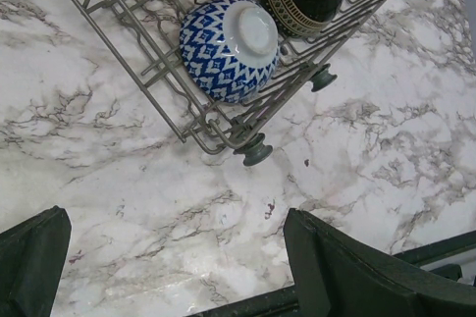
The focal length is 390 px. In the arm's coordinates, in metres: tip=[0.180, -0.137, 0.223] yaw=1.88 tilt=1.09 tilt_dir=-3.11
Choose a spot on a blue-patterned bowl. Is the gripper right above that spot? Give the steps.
Blue-patterned bowl: pixel (228, 37)
Going straight down, the gripper lands at: (72, 225)
Offset right in the image ~ 0.127 m
Offset up in the image ~ 0.178 m
Image right, in the arm's axes = (cos(yaw), sin(yaw)) = (cos(1.88), sin(1.88)) = (-0.304, 0.953)
Image up, in the arm's axes = (-sin(yaw), cos(yaw)) = (-0.953, -0.304)
Move = offset right * image right + offset up * image up = 0.127 * (-0.304, 0.953) + 0.178 * (-0.953, -0.304) = (-0.208, 0.067) m
New position = tip + move = (0.180, -0.137) + (-0.208, 0.067) = (-0.028, -0.070) m
Distance to move = sqrt((-0.208)**2 + 0.067**2) = 0.219 m
Lined up (within 0.02 m)? 0.219 >= 0.02, so no
